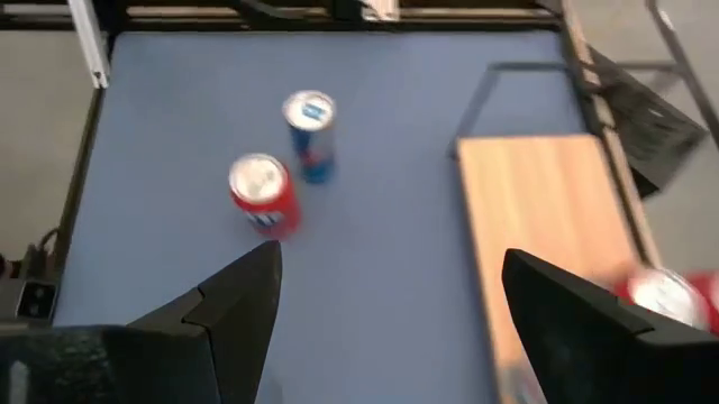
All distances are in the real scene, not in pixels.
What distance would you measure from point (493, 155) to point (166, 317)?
1.717 feet

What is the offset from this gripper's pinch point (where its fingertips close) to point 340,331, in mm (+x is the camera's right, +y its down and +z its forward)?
(-36, 142, 350)

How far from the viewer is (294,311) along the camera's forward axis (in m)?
0.468

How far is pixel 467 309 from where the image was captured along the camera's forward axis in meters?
0.477

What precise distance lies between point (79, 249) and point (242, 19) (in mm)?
444

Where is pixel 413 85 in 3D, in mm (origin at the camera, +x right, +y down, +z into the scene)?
(90, -203, 626)

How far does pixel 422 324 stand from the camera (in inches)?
18.39

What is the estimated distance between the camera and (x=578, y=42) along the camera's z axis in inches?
24.47

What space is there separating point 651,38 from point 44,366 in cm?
268.3

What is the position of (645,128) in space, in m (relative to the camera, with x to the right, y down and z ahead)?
(0.722, -0.193, 0.920)

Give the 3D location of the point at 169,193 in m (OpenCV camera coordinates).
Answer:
(-0.278, -0.015, 0.525)

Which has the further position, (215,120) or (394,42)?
(394,42)

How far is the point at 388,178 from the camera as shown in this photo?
554 millimetres

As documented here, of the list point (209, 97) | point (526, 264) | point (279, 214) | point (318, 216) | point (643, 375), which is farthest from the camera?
point (209, 97)

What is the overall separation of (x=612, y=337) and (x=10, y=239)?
1.696 metres

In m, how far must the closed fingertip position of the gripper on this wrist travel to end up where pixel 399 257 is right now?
0.400

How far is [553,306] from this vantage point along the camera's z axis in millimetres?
82

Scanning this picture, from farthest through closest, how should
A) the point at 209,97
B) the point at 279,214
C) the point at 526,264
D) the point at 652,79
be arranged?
the point at 652,79, the point at 209,97, the point at 279,214, the point at 526,264

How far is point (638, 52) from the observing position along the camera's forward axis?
192.8 cm

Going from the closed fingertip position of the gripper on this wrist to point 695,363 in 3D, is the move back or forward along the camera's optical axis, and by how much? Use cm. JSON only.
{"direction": "back", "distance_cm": 5.7}

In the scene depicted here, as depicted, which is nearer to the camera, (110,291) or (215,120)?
(110,291)

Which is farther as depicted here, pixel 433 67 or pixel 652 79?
pixel 652 79

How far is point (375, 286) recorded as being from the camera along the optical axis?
0.485 metres

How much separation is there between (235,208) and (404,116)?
30.3 centimetres

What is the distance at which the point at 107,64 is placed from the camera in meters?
0.565

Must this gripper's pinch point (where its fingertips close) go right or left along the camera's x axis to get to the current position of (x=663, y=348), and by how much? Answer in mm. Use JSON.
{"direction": "right", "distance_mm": 37}

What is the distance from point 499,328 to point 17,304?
1.777 feet
